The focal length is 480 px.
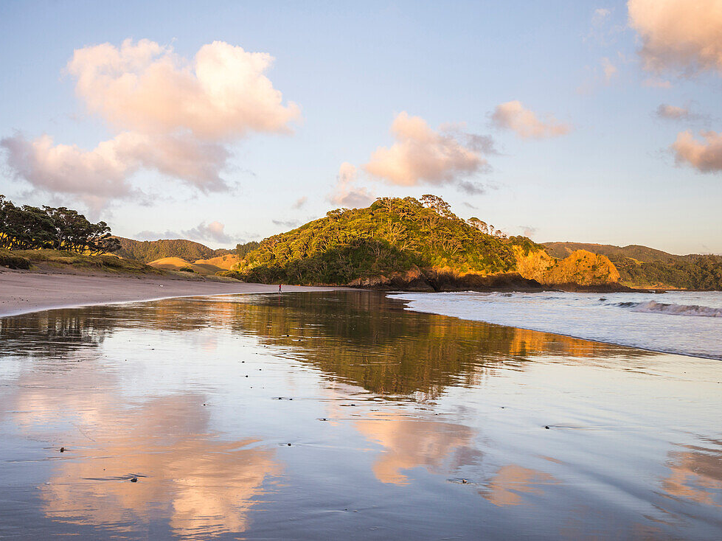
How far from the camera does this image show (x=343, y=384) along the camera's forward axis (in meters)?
6.61

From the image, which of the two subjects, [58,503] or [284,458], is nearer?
[58,503]

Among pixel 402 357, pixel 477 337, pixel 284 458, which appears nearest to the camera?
pixel 284 458

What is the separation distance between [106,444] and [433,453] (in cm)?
255

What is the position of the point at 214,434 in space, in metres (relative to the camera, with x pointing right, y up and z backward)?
(-1.26, -1.41, -4.05)

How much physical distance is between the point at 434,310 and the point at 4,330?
21887 mm

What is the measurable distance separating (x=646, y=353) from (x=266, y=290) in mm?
62224

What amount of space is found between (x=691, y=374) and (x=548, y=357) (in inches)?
96.3

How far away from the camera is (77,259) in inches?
2229

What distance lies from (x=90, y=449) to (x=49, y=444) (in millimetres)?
365

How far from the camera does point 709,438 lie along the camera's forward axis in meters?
4.63

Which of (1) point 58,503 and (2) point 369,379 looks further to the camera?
(2) point 369,379

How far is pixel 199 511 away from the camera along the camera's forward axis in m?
2.58

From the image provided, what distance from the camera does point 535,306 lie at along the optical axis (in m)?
35.1

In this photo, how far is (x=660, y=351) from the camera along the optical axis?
11716mm

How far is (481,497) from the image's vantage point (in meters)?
2.96

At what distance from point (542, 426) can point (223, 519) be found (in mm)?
3472

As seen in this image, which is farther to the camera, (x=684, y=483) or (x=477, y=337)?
(x=477, y=337)

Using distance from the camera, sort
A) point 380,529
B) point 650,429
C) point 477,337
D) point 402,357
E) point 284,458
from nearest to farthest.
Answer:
1. point 380,529
2. point 284,458
3. point 650,429
4. point 402,357
5. point 477,337

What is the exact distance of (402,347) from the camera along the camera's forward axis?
10.8 m

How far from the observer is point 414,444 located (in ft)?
13.3

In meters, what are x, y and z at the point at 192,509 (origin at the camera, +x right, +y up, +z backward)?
(-0.92, -1.31, -2.59)

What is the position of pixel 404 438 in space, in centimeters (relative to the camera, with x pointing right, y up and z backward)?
(38, -148, -421)
